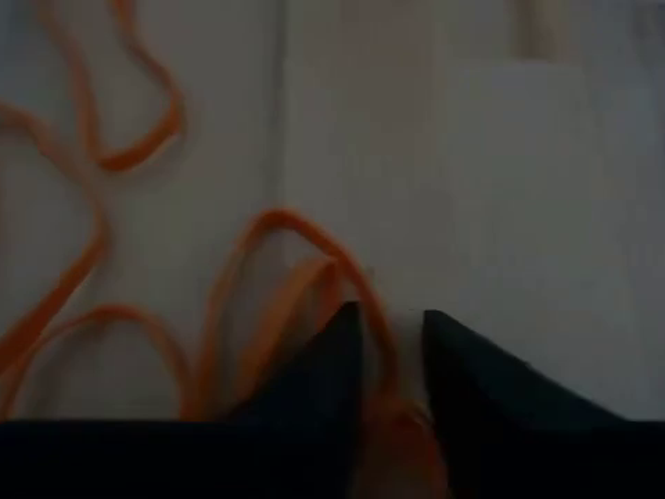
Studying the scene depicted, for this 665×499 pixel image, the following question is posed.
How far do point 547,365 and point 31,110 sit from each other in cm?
13.4

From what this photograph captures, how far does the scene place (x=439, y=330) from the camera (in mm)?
93

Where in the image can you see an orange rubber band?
[306, 283]

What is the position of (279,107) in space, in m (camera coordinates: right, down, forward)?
(-0.013, -0.034, 0.109)

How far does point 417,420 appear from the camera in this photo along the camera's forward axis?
9.6cm

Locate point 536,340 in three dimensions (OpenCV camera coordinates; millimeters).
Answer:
(46, 20, 99)

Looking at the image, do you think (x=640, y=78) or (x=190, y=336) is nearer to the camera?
(x=190, y=336)

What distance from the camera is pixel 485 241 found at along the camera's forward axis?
0.104 meters

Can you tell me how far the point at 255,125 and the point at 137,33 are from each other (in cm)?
3.7

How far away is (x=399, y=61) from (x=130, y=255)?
0.263 ft

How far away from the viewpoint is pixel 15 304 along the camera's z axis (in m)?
0.100

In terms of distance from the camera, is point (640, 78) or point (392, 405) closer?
point (392, 405)

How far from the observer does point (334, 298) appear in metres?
0.102

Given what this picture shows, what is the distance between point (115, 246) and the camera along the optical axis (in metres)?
0.103

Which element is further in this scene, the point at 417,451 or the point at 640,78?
the point at 640,78

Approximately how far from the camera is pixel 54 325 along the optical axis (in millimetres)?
98

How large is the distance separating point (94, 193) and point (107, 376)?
4.1cm

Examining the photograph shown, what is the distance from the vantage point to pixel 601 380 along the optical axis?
0.099 meters
